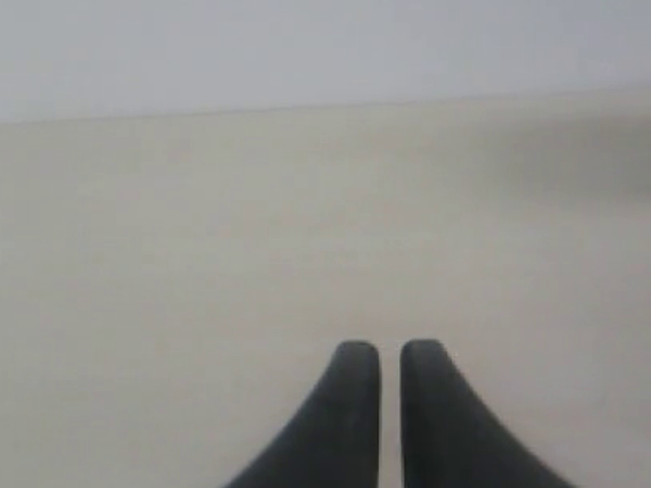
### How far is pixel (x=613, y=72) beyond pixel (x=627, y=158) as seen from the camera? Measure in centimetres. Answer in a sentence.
Pixel (x=613, y=72) is 8.7 centimetres farther back.

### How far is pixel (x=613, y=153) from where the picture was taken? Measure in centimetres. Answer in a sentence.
Its depth is about 55.1 centimetres.

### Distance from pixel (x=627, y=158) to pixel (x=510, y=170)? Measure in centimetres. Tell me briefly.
Somewhere around 8.4 centimetres.

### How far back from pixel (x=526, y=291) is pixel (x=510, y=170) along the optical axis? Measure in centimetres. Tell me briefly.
Estimated 11.8 centimetres.

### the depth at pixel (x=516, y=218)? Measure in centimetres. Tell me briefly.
About 49.3 centimetres from the camera.

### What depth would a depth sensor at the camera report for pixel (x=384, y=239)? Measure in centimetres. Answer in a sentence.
It's roughly 49.2 centimetres from the lens.

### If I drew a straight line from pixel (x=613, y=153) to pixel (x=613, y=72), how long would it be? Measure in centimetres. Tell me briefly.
About 11.4 centimetres.

